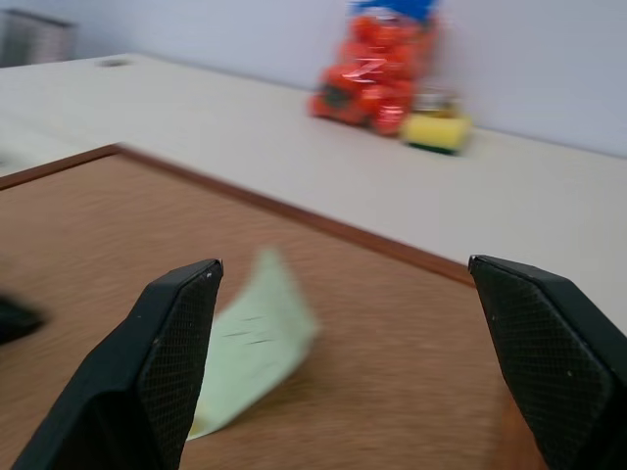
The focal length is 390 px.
### what depth is the surface at <432, 120> at
~17.9 inches

### what depth is the surface at <174, 225> at
~10.4 inches

### what depth is the surface at <304, 241> at
~10.1 inches

### what depth is the surface at <353, 395> at
~6.3 inches

### what depth is the surface at <555, 374> at
~2.7 inches

### what depth is the surface at <239, 183> at
~13.8 inches

### Looking at this photo, what's the depth of the surface at <473, 400>?
~6.4 inches

### Can you estimate how far the surface at <239, 183> is from the surface at <473, 400>?
~10.2 inches

